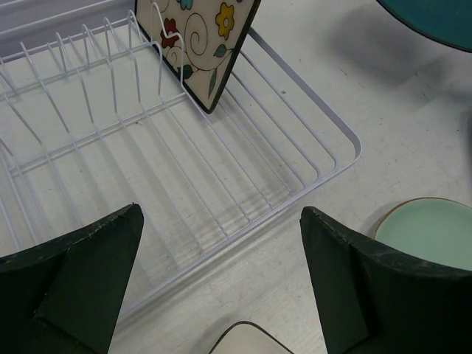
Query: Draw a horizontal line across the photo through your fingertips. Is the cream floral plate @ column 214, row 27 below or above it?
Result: Above
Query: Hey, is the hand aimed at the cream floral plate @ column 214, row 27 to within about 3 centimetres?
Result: Yes
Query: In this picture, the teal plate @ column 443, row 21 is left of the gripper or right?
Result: right
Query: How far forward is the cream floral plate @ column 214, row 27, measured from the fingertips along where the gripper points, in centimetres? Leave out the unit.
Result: 24.5
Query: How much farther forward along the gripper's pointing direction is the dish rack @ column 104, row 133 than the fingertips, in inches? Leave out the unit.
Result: 7.3
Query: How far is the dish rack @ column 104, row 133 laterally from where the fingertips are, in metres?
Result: 0.151 left
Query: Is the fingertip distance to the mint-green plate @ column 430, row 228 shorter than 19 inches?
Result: Yes
